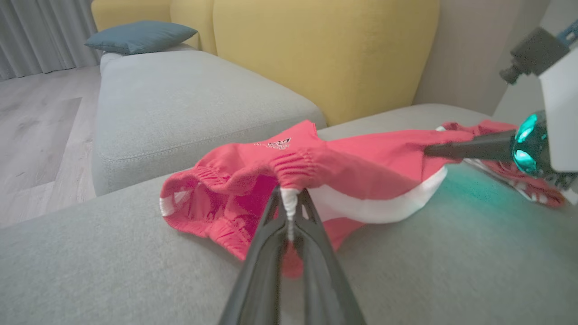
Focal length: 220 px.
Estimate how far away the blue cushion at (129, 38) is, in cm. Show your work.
Actual size ≈ 65.7 cm
Opposite edges: (84, 43), (197, 31)
Apparent size = √((197 − 84)² + (43 − 31)²) = 114 px
Distance = focal length × actual size ÷ apparent size = 220 × 65.7 ÷ 114 = 126.8 cm
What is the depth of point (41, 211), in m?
0.71
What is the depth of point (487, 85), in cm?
58.7
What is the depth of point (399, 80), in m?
0.62
